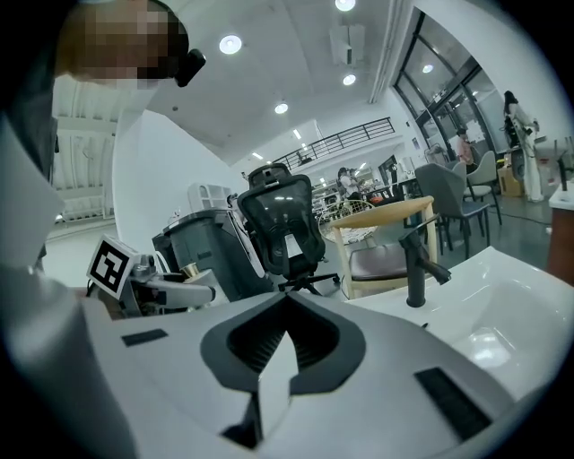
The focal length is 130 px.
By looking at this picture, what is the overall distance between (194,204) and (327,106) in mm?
6046

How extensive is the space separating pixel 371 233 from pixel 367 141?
543.5cm

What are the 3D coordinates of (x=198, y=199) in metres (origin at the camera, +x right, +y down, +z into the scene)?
(-1.547, -0.470, 2.088)

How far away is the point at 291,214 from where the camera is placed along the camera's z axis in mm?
950

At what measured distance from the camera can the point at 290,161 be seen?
217.17 inches

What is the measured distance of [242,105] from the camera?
3.726 meters

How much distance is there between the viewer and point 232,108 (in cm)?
369.8

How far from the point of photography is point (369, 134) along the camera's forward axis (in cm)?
435.5

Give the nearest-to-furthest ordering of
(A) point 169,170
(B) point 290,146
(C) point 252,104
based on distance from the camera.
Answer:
(A) point 169,170 → (C) point 252,104 → (B) point 290,146

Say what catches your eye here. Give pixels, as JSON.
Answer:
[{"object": "sink", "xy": [502, 314]}]

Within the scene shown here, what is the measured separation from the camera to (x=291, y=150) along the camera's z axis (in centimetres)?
554.5

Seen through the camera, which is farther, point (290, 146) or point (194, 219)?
point (290, 146)

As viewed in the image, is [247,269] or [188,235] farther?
[247,269]

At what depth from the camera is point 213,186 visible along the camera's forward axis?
2470 millimetres

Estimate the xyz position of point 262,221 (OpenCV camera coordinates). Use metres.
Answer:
(-0.177, -0.032, 0.938)

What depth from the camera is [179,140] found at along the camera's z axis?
2081mm

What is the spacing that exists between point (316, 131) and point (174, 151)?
210.55 inches

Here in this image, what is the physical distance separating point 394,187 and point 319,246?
2.478 m
